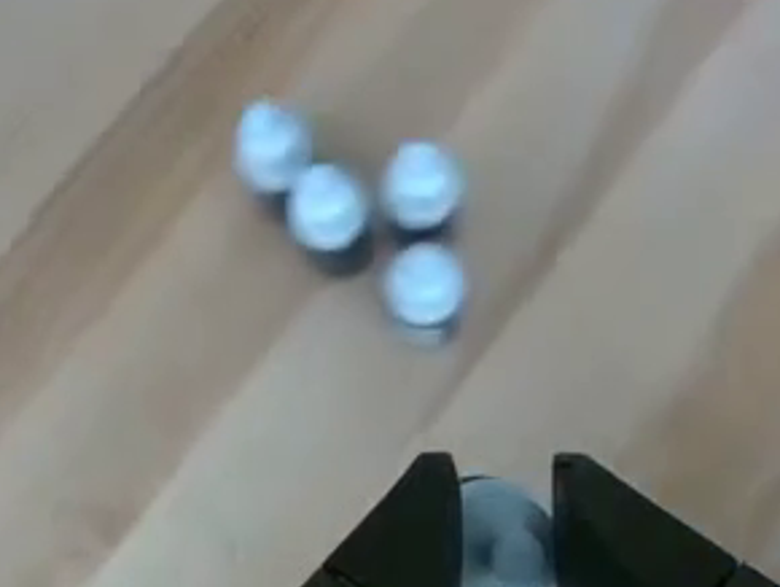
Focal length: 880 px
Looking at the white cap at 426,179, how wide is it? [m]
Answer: 0.019 metres
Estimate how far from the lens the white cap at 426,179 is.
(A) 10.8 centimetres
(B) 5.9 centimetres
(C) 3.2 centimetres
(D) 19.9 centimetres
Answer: D
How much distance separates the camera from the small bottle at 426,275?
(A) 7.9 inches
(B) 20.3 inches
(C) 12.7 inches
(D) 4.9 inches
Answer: A
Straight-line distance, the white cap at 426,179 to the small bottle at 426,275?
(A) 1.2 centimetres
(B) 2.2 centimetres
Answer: B
